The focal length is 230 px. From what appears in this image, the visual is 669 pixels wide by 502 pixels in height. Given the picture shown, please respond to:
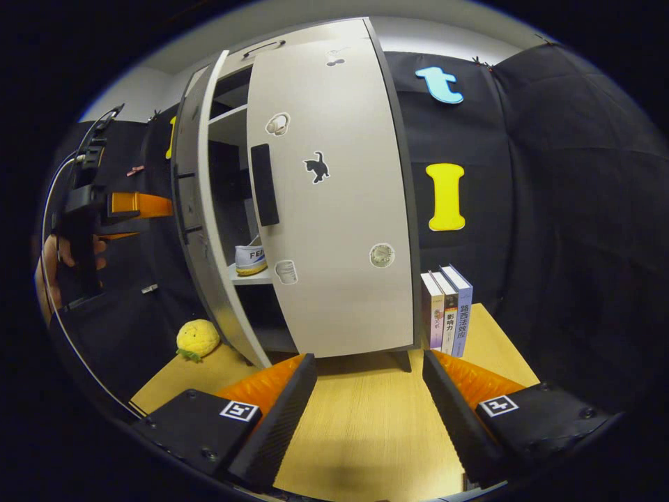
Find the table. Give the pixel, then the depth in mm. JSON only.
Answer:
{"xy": [371, 419], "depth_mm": 334}

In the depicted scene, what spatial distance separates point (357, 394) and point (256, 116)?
68.1 centimetres

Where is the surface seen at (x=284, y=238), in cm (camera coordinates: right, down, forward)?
(-8.1, -2.4, 35.4)

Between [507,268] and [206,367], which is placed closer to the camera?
[206,367]

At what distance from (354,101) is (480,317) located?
0.801 metres

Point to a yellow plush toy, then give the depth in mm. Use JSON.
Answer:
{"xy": [197, 340], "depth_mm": 594}

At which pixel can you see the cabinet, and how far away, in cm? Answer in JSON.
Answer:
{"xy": [335, 231], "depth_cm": 35.5}

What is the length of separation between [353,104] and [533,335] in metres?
1.110

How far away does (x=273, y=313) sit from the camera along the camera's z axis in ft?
2.138

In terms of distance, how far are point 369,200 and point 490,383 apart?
0.327m

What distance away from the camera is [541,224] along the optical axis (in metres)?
0.574

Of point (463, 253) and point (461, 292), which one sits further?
point (463, 253)

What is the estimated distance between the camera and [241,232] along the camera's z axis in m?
0.693

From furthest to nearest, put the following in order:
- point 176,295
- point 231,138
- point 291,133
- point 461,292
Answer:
point 176,295 > point 231,138 > point 461,292 > point 291,133

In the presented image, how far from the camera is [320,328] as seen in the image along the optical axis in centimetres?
40.5

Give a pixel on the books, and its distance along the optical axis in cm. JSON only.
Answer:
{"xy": [448, 311], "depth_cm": 45.4}

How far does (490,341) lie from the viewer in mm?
480

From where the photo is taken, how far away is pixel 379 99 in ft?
0.995

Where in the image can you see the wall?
[580, 210]

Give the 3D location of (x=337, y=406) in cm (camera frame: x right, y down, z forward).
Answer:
(-0.9, 39.9, 38.7)

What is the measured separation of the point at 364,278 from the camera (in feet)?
1.252

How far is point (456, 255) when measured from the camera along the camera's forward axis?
84.6cm
